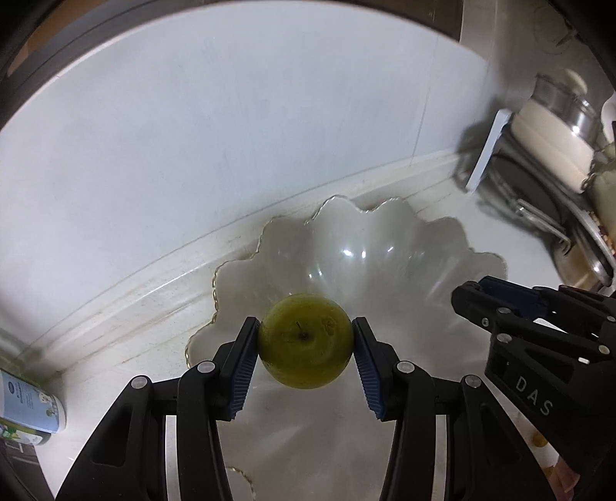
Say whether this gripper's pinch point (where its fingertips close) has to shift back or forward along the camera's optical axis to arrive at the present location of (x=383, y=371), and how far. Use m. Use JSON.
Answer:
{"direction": "back", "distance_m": 0.058}

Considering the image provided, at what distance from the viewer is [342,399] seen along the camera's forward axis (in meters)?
0.171

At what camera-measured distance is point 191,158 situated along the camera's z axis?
5.67 inches

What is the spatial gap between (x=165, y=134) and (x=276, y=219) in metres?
0.114

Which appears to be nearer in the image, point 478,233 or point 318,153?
point 318,153

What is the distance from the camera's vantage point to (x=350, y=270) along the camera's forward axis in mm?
227

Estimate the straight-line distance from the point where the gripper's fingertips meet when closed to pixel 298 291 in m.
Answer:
0.082

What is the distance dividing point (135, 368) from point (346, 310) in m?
0.232

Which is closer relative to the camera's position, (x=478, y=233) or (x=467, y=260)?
(x=467, y=260)

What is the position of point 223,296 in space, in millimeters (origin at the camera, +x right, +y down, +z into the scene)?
(-60, 26, 166)

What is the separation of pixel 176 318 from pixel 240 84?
22.5 cm

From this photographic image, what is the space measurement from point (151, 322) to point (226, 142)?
7.90 inches

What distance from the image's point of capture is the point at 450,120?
0.260 meters

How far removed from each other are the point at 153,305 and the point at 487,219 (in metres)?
0.481

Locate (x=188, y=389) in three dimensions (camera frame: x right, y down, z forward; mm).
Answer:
(-37, 40, 60)

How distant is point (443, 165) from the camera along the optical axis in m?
0.320

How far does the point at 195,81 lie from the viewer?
103 millimetres

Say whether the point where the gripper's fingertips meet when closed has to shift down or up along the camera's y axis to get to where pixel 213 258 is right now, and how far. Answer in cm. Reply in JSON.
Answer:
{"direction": "up", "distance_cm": 3.8}

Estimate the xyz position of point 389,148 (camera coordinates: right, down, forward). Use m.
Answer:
(0.101, -0.136, 0.248)

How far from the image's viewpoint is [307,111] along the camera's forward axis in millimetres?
165

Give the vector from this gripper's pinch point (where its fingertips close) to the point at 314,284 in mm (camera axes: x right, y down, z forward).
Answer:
(9, -14, 88)

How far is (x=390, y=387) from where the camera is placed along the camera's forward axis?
67mm

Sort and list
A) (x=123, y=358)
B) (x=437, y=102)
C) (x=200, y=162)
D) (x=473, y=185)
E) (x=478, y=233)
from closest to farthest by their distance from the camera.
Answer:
(x=200, y=162) < (x=123, y=358) < (x=437, y=102) < (x=478, y=233) < (x=473, y=185)

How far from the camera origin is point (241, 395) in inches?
2.90

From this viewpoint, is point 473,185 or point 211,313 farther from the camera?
point 473,185

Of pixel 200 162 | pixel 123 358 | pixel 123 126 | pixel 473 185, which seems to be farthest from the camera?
pixel 473 185

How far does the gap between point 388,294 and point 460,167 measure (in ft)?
1.063
